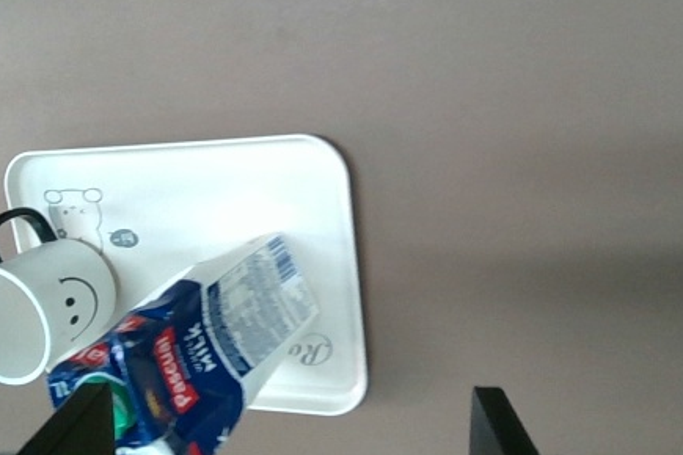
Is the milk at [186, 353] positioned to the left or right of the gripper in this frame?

Left.

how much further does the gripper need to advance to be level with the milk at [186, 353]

166 millimetres.

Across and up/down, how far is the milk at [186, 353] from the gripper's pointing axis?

72 millimetres left, then 55 millimetres down.

